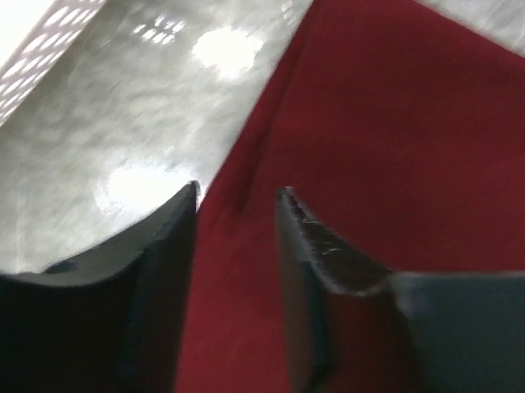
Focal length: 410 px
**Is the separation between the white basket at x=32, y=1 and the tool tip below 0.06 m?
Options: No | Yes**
No

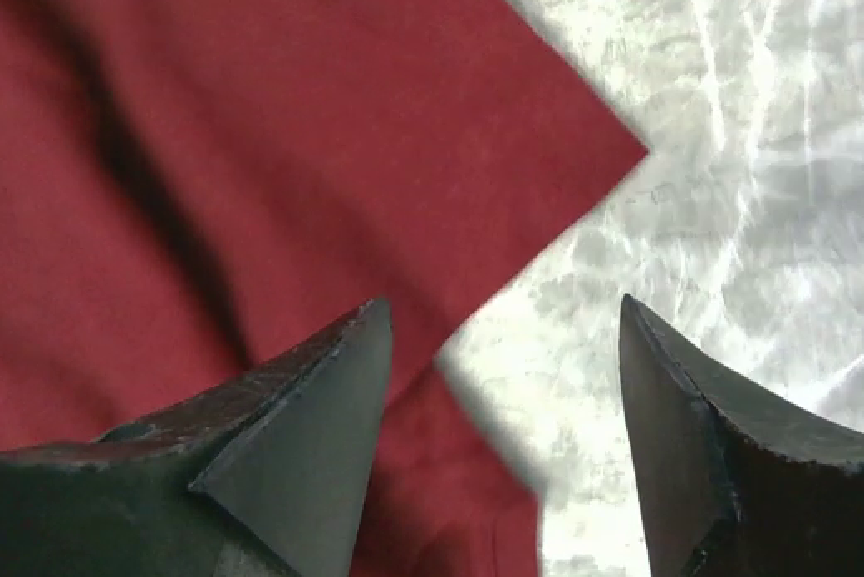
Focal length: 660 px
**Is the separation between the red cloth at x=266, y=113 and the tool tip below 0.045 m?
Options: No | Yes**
No

